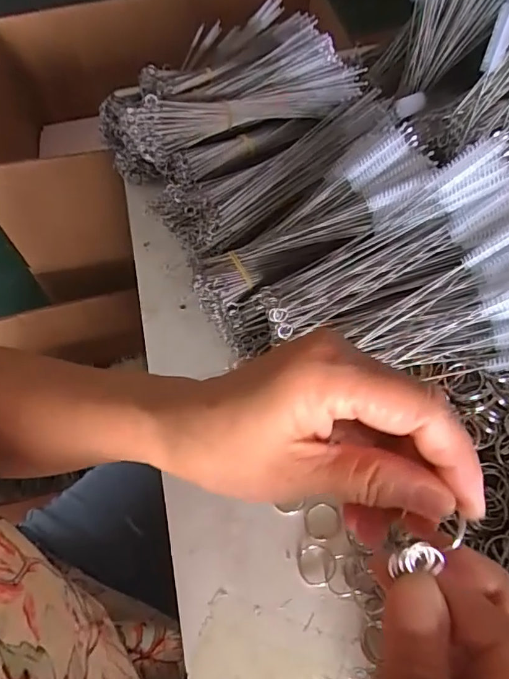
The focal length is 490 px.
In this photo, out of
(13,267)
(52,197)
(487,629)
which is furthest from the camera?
(13,267)

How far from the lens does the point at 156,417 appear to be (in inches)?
7.88

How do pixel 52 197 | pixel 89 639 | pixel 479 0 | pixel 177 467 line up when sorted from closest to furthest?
pixel 177 467 → pixel 89 639 → pixel 479 0 → pixel 52 197

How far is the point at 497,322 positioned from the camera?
32.2cm

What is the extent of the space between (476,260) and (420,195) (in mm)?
62

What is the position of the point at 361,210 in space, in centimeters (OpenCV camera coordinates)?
(8.0, -9.6, 36.6)

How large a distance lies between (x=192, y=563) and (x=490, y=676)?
0.227 meters

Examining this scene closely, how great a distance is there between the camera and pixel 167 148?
1.445ft

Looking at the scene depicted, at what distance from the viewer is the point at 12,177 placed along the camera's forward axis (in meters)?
0.684

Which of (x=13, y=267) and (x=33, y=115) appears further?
(x=13, y=267)

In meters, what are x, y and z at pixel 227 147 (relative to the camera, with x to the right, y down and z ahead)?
(-0.025, -0.179, 0.462)

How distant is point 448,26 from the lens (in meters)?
0.466

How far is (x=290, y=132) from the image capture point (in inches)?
18.56

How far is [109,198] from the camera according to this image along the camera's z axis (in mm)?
710

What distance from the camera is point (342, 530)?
31.9 cm

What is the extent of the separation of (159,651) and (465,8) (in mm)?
574

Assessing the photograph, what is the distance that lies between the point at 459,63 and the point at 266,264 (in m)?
0.283

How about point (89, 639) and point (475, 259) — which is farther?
point (475, 259)

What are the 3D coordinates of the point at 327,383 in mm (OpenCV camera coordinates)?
(25, 15, 163)

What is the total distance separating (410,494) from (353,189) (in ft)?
0.901

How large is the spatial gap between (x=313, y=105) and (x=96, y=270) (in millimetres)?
522

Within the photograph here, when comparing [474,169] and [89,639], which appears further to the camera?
[474,169]

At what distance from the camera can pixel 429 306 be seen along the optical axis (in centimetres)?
33.8
